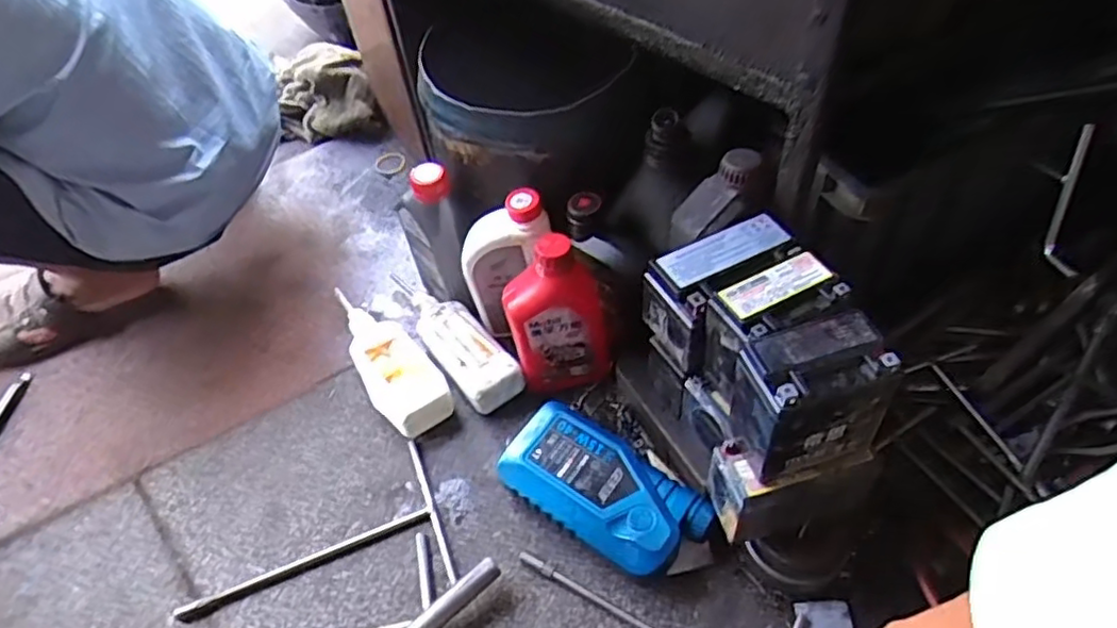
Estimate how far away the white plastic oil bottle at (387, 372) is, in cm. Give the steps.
Opposite edges: (336, 288), (439, 424)
Physical size ≈ 22.9 cm
Size in the image = √((439 − 336)² + (424 − 288)²) = 171 px
Focal length ≈ 690 px
Distance from the camera = focal length × physical size ÷ size in the image = 690 × 22.9 ÷ 171 = 92.4 cm
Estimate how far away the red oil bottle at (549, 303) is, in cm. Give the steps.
Opposite edges: (539, 238), (585, 385)
Physical size ≈ 18.2 cm
Size in the image = √((585 − 539)² + (385 − 238)²) = 154 px
Distance from the camera = focal length × physical size ÷ size in the image = 690 × 18.2 ÷ 154 = 81.5 cm
